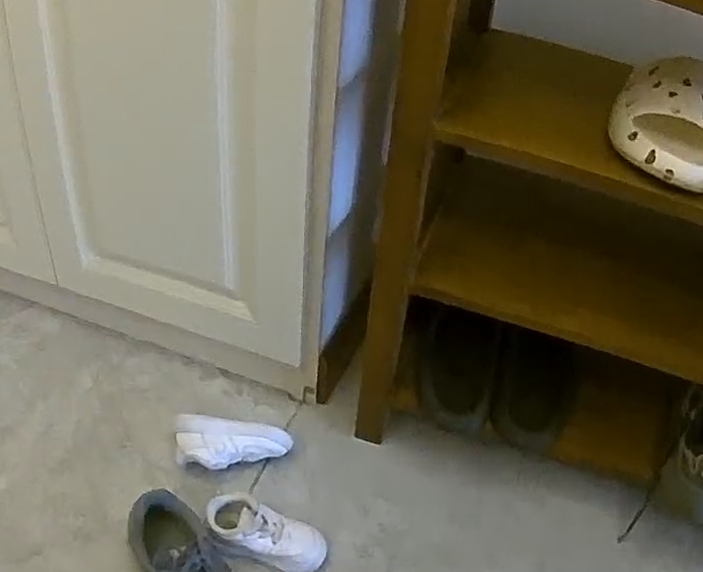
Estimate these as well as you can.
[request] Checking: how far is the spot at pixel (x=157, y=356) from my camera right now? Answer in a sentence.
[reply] Looking through the camera, the spot at pixel (x=157, y=356) is about 103.4cm away.
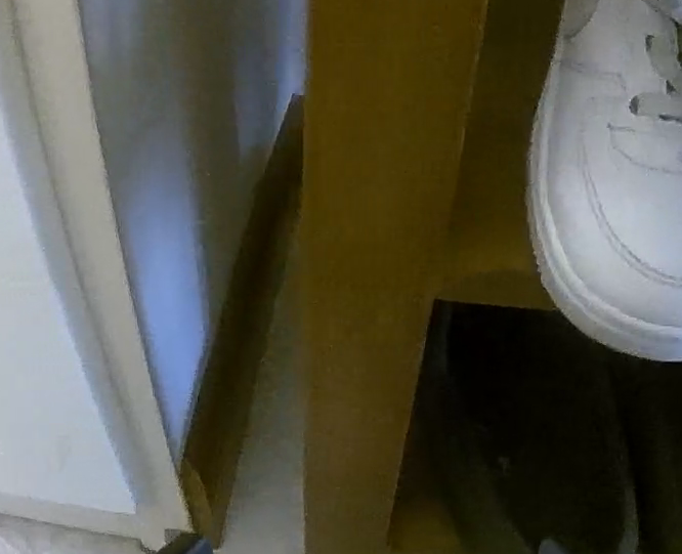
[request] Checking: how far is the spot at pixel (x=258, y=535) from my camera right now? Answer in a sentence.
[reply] Looking through the camera, the spot at pixel (x=258, y=535) is about 43.2cm away.
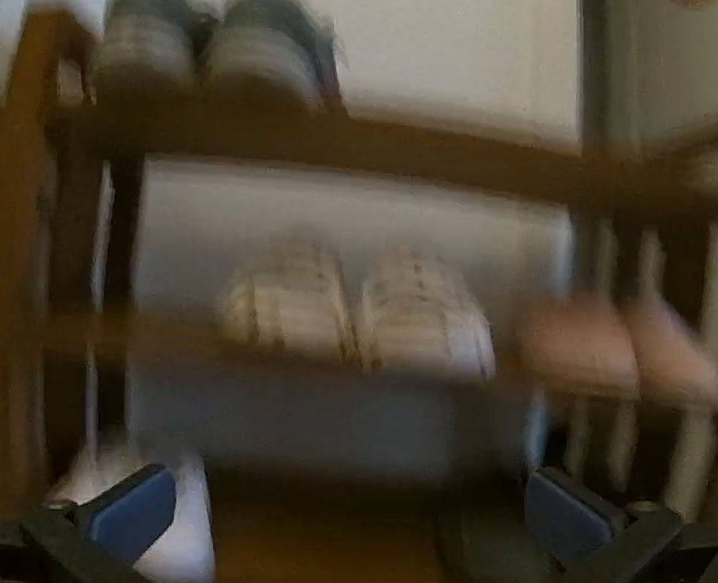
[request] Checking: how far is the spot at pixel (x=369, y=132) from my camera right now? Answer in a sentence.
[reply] Looking through the camera, the spot at pixel (x=369, y=132) is about 43.7cm away.
